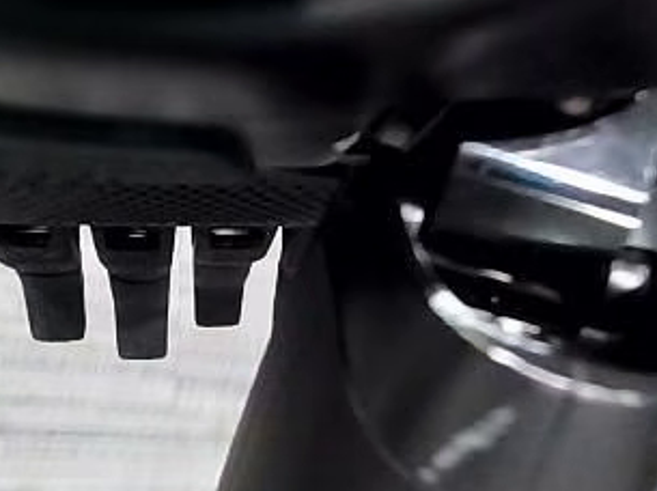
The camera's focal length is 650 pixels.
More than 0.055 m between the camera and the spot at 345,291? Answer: Yes
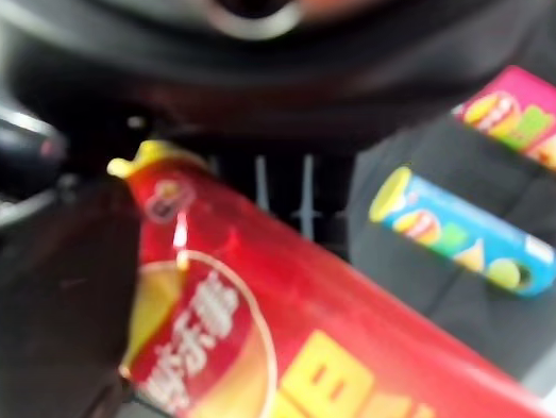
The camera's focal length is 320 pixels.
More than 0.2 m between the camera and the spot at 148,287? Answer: No
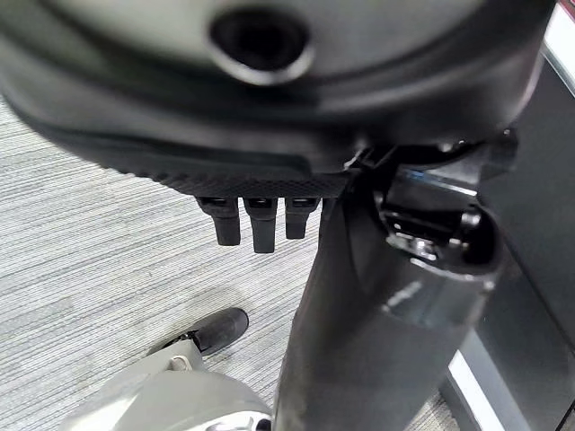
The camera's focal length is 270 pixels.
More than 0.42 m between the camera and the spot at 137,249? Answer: Yes
